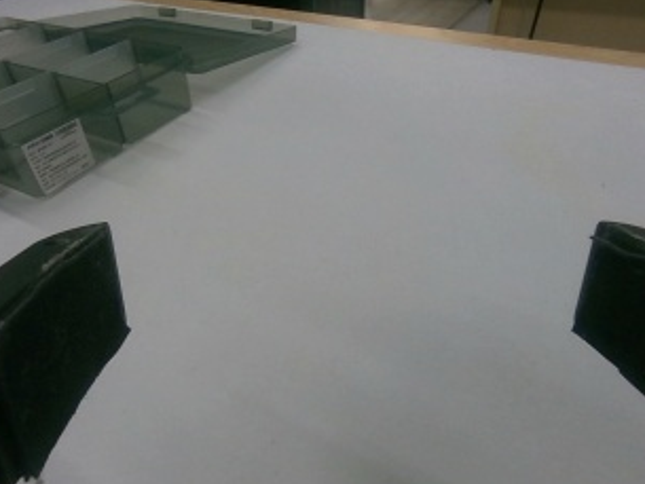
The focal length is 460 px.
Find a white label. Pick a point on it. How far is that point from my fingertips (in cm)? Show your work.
Where the fingertips would meet: at (352, 276), depth ≈ 11.2 cm
White label: at (58, 151), depth ≈ 24.1 cm
Ahead = object depth − fingertip depth = 24.1 − 11.2 = 12.9 cm
Right of the fingertips ≈ -14.5 cm
Down from the fingertips ≈ -5.8 cm
Straight-line distance = √(ahead² + right² + down²) = √(12.9² + (-14.5)² + (-5.8)²) = 20.3 cm
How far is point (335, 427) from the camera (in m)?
0.15
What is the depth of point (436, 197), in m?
0.23
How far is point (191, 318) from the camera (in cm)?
18.3
